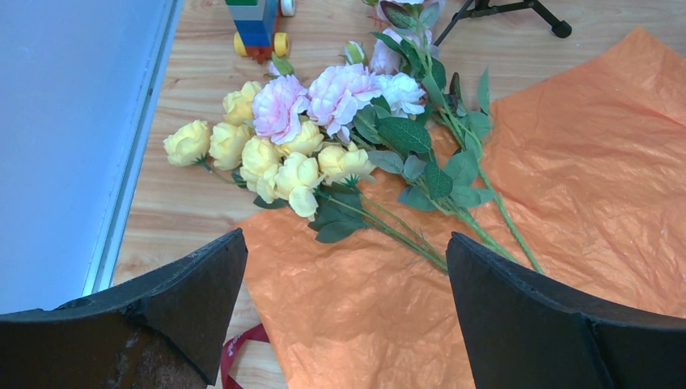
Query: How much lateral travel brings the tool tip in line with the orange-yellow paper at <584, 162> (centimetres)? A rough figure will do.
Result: Right by 25 cm.
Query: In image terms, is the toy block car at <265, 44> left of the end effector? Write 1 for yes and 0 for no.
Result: 1
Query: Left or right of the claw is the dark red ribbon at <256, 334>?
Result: Left.
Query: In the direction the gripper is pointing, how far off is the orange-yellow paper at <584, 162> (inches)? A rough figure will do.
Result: ~7 in.
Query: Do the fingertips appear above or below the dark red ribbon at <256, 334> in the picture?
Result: Above.
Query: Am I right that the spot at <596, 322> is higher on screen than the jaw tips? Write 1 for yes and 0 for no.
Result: 0.
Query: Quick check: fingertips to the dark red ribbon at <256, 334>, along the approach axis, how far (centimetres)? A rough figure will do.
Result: ~3 cm.
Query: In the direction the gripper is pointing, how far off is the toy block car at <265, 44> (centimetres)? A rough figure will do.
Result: ~31 cm.
